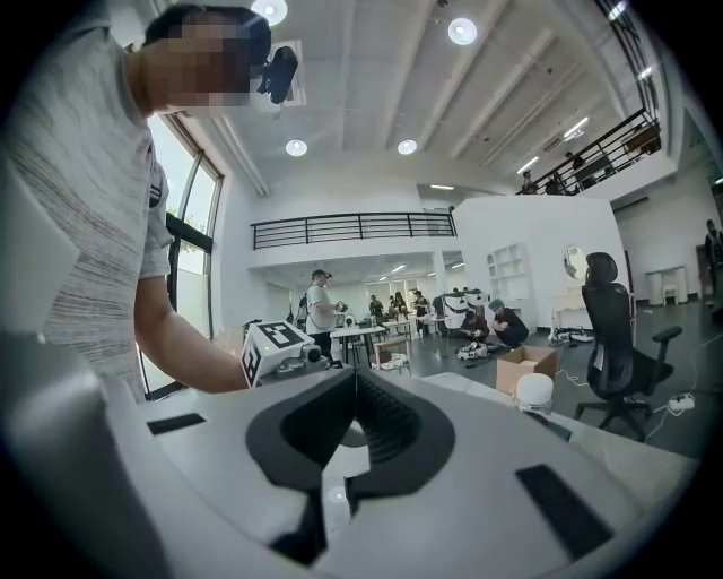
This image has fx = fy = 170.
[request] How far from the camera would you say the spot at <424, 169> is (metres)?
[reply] 4.462 metres.
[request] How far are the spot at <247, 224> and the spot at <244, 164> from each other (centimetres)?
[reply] I'd say 152.4 centimetres.
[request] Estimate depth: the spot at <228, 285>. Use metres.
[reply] The spot at <228, 285> sits about 3.156 metres away.
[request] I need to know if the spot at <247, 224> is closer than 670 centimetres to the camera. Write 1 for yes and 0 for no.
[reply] 1
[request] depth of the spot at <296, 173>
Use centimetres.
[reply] 415.6 centimetres.
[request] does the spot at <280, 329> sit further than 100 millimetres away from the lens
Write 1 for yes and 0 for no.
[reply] 1
